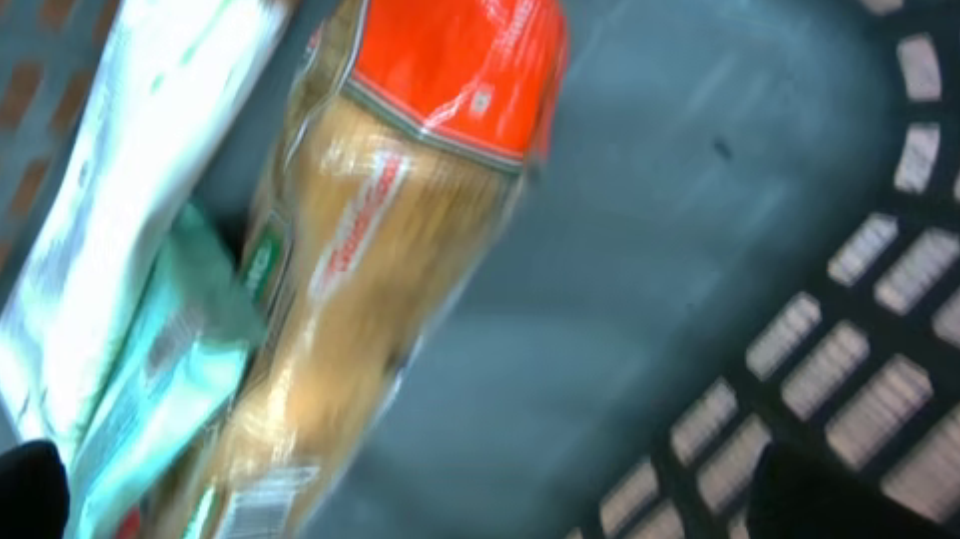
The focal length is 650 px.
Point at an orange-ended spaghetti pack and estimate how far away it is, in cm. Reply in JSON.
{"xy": [410, 148], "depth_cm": 18.0}
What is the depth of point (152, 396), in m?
0.209
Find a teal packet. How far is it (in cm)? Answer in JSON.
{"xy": [198, 330], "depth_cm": 20.4}
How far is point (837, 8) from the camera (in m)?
0.191
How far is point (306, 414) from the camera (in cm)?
20.1
